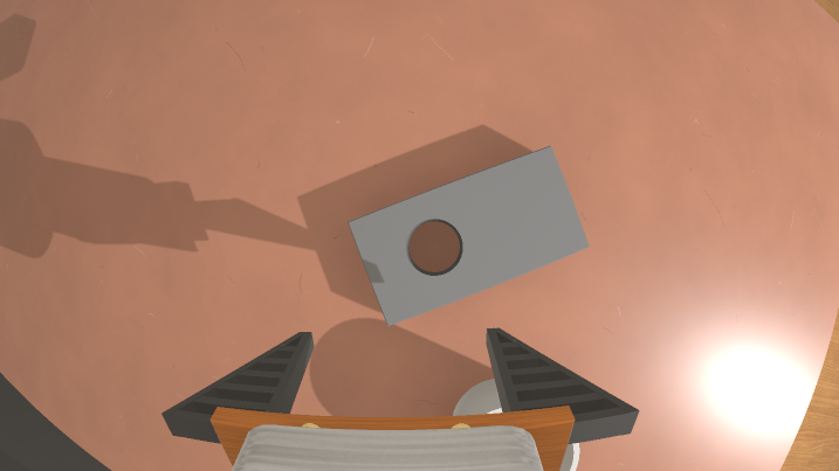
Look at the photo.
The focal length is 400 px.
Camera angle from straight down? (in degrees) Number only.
2
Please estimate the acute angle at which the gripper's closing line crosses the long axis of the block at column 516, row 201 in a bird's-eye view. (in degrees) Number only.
19
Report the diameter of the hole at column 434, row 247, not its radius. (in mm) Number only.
24
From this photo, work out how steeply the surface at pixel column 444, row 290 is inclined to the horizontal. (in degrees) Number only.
0
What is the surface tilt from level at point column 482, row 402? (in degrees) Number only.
85
